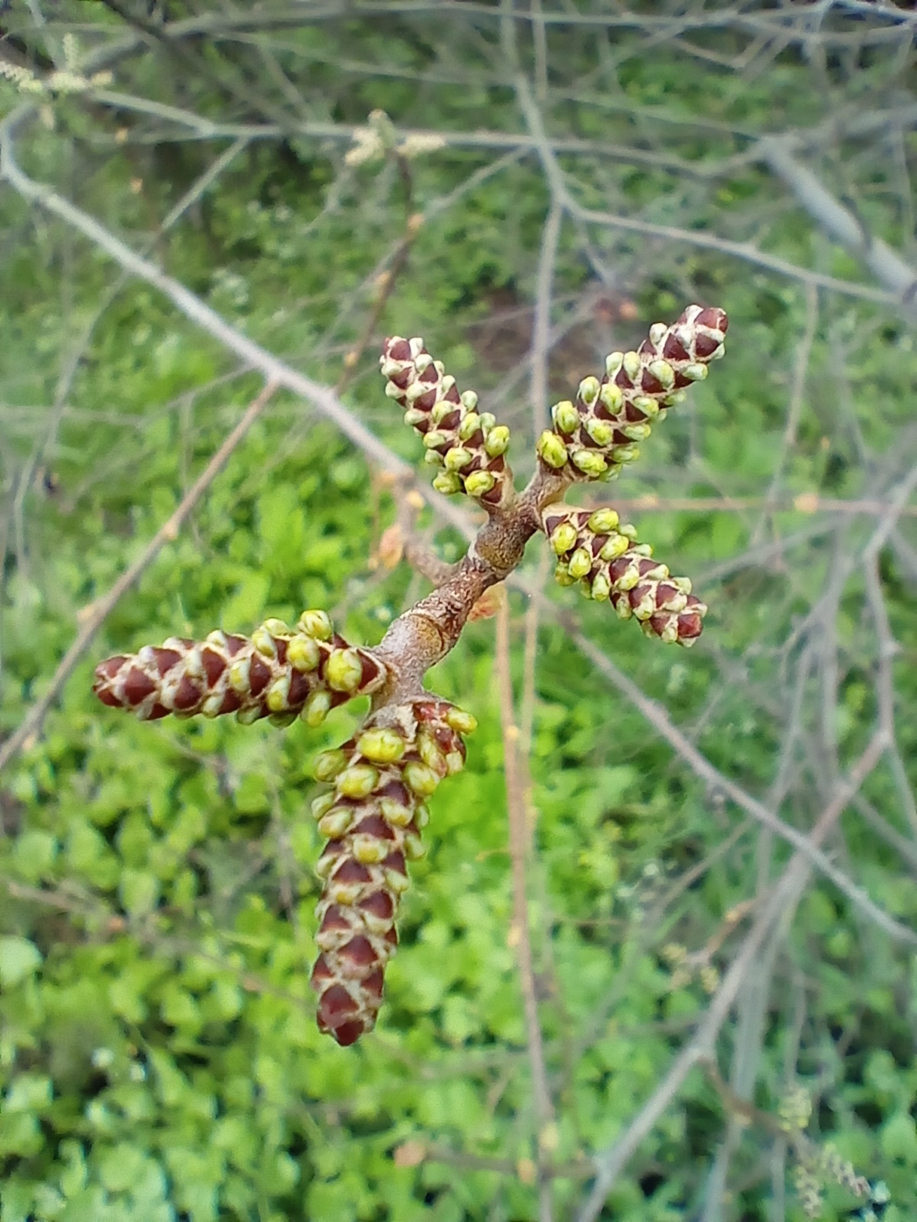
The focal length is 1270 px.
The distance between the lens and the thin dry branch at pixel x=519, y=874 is 20.8 cm.
